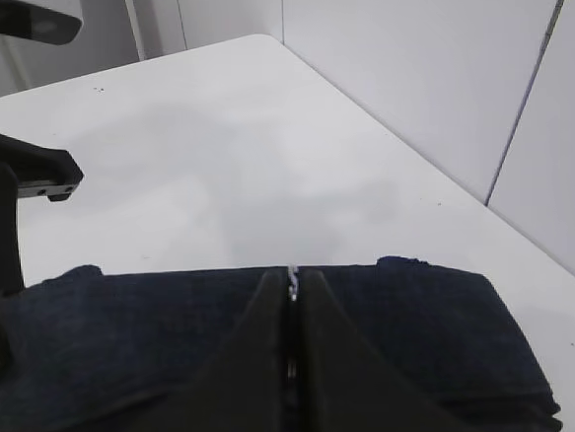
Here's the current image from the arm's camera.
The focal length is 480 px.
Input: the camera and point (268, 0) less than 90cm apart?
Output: Yes.
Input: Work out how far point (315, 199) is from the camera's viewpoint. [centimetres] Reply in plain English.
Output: From the viewpoint of this photo, point (315, 199) is 49.1cm away.
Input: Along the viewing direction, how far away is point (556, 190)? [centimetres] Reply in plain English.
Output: Point (556, 190) appears at a camera distance of 40.0cm.
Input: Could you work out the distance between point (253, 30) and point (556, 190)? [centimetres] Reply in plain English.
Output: Measured in 3D, the distance from point (253, 30) to point (556, 190) is 55.5cm.
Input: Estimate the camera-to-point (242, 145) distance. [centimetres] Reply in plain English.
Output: Measured from the camera, point (242, 145) is 56.0cm away.
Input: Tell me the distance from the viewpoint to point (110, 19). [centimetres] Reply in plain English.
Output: The depth of point (110, 19) is 115.2cm.
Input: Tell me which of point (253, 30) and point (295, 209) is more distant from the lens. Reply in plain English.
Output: Between point (253, 30) and point (295, 209), the greater distance from the camera belongs to point (253, 30).
